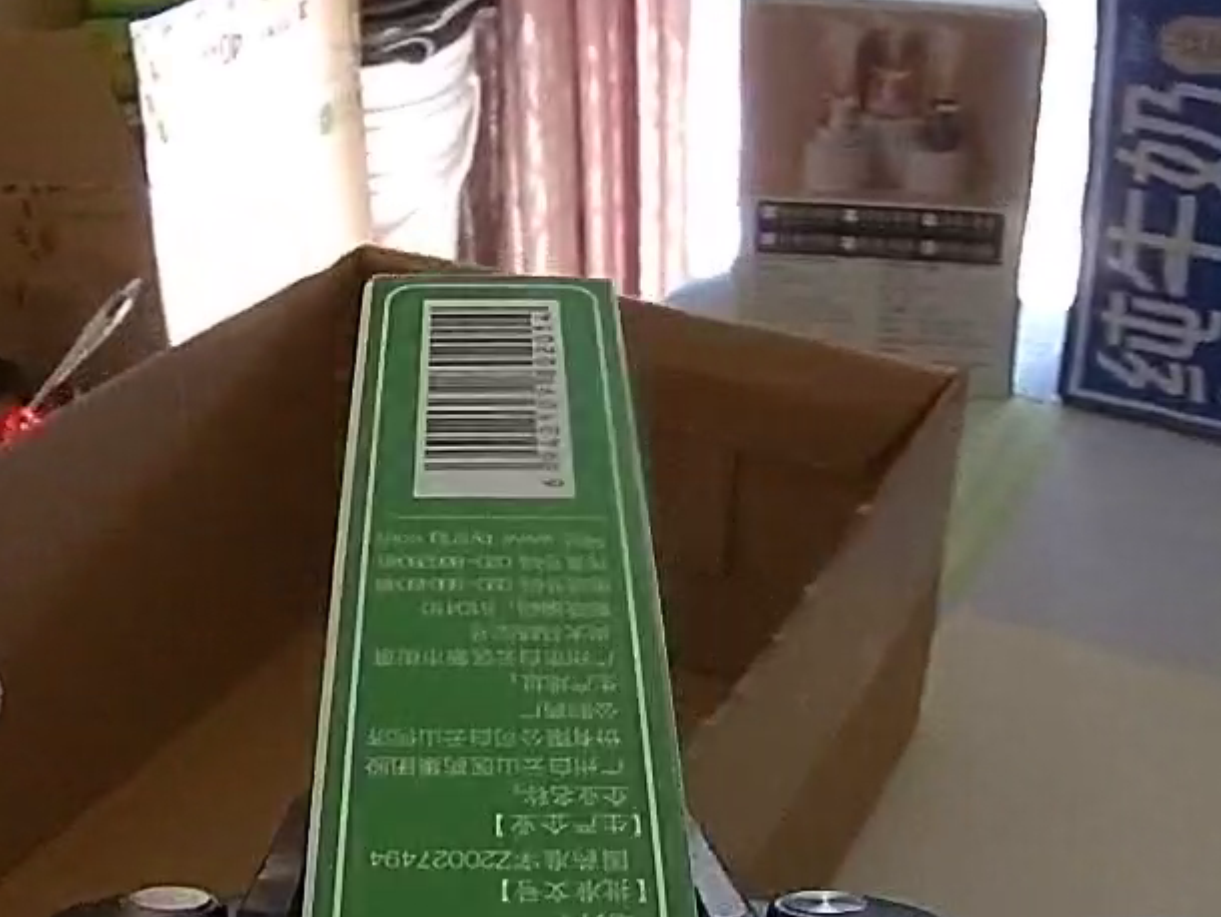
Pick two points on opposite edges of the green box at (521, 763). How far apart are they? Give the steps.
Physical size ≈ 2.7 cm
Edge pixels: (317, 763), (679, 763)
Apparent size = 679 − 317 = 362 px
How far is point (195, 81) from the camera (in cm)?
118.1
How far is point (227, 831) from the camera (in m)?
0.439
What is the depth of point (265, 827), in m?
0.441
